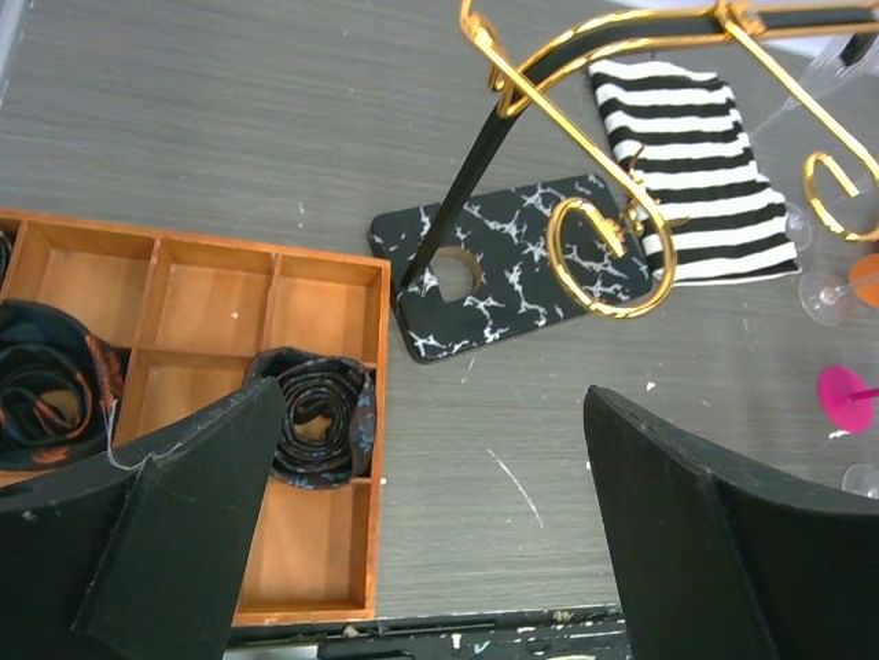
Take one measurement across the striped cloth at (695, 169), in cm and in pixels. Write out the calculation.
Actual size ≈ 29.5 cm
Endpoints: (644, 62), (748, 280)
Size in the image = √((748 - 644)² + (280 - 62)²) = 242 px
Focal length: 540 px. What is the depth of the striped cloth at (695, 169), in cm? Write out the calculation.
Depth = focal length × actual size / size in the image = 540 × 29.5 / 242 = 65.8 cm
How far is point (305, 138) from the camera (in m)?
0.502
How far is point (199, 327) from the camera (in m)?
0.419
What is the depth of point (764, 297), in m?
0.603
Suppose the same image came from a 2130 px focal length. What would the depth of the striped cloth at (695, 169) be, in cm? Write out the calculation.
Depth = focal length × actual size / size in the image = 2130 × 29.5 / 242 = 259.6 cm
